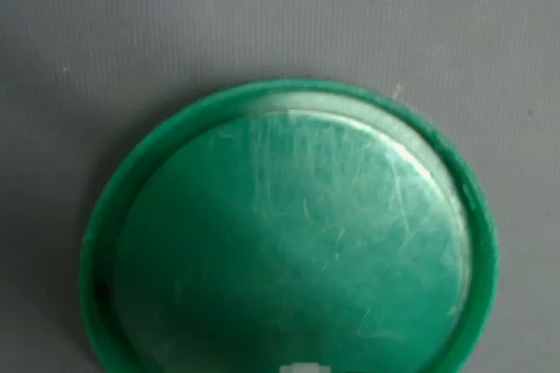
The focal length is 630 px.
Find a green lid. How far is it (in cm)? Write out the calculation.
Location: (285, 253)
Opposite edges: (81, 282), (494, 234)
Size in pixels = sqrt((494 - 81)^2 + (282 - 234)^2) = 416 px
Actual size: about 8.8 cm
Depth = focal length * actual size / size in pixels = 630 * 8.8 / 416 = 13.3 cm
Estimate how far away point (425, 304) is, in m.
0.14
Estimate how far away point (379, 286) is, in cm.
14.2
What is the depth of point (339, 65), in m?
0.12
